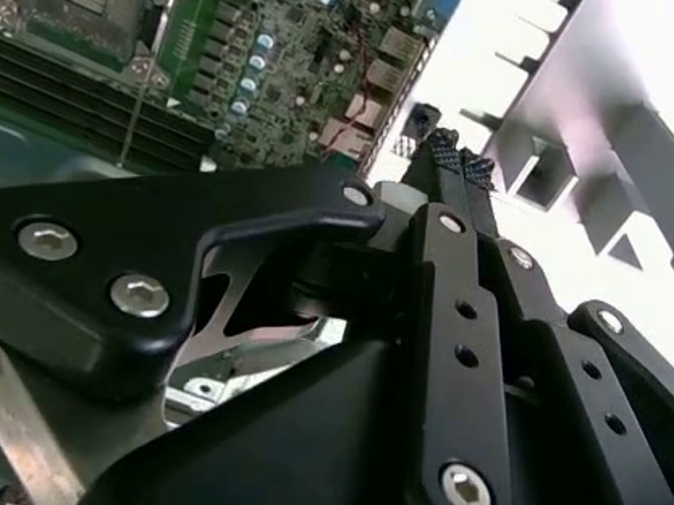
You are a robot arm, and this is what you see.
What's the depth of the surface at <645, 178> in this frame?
The surface at <645, 178> lies at roughly 31.8 cm from the camera.
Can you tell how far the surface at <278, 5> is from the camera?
The surface at <278, 5> sits 32.7 cm from the camera.
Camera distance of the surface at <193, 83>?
The surface at <193, 83> sits 35.5 cm from the camera.
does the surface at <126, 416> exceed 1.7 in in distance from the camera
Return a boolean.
True
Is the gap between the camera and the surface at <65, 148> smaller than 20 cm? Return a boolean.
False
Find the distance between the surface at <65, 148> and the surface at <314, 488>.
A straight line from the surface at <65, 148> to the surface at <314, 488> would be 36.6 cm long.
